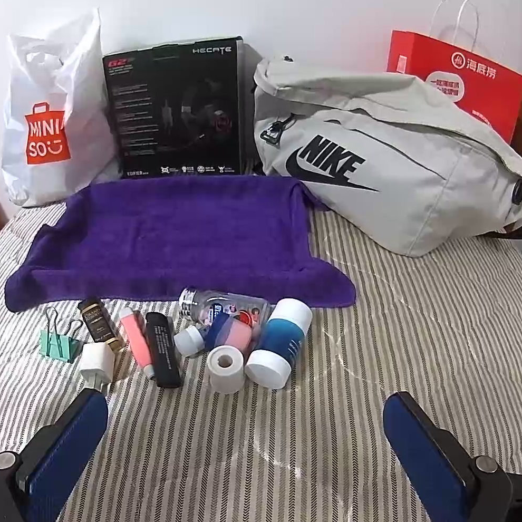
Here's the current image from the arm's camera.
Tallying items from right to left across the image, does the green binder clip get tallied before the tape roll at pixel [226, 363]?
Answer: no
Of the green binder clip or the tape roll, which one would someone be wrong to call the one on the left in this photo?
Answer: the tape roll
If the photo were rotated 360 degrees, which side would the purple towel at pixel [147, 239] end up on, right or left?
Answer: left
